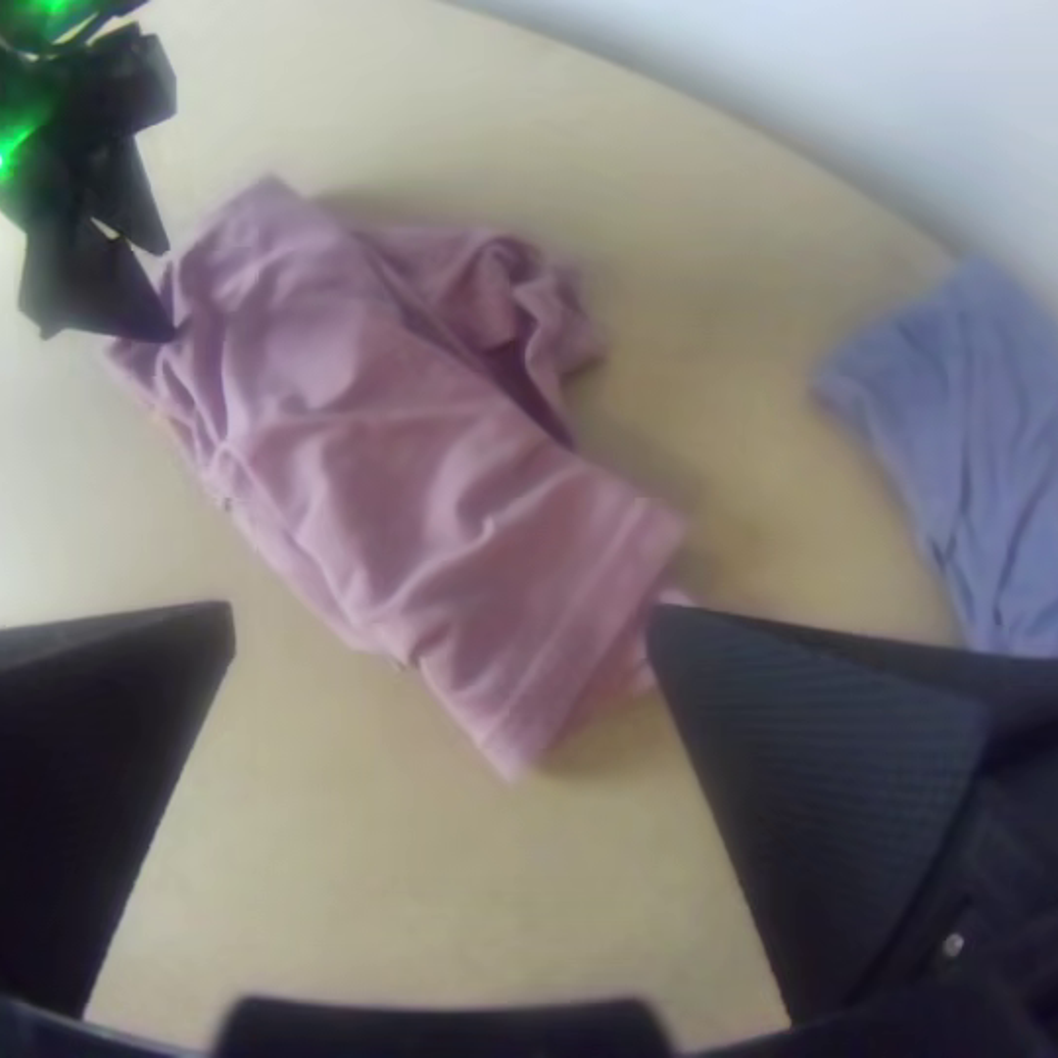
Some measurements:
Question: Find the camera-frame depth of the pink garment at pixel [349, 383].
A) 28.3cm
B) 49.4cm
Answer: A) 28.3cm

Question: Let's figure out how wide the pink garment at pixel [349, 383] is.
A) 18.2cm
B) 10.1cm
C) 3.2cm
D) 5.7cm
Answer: A) 18.2cm

